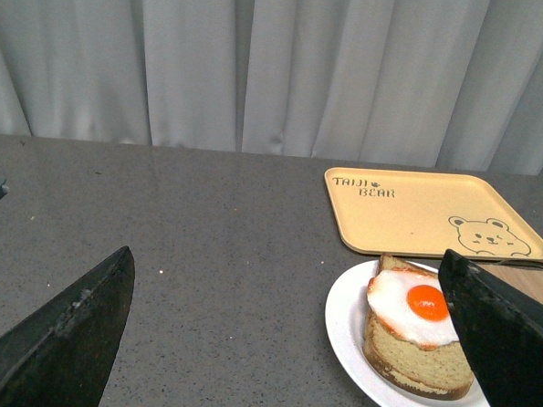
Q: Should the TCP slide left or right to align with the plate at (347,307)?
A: right
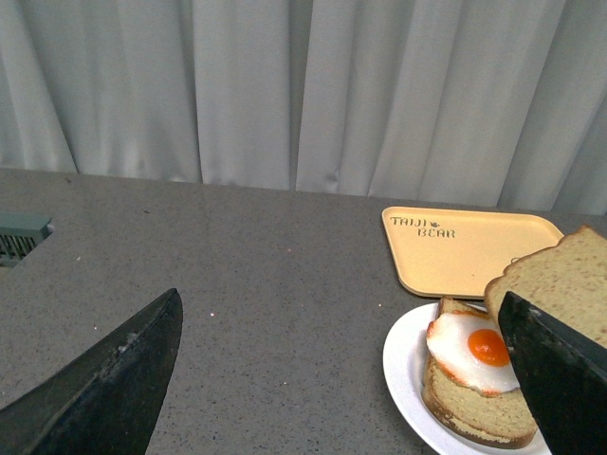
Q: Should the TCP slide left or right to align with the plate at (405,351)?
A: right
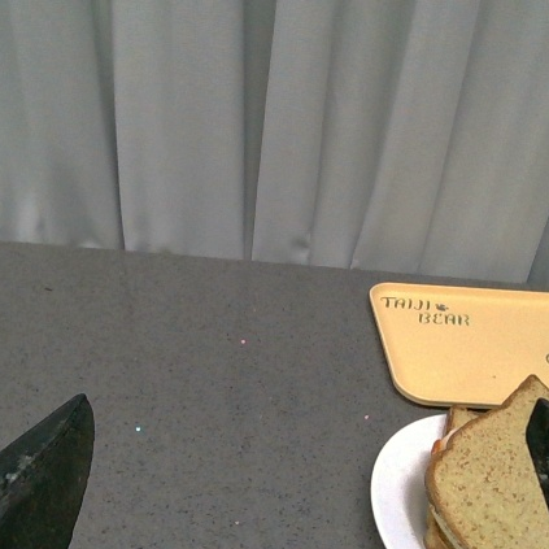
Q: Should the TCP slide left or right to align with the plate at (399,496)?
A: right
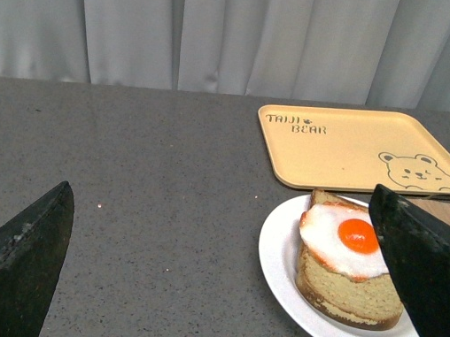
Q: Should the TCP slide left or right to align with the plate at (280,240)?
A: right
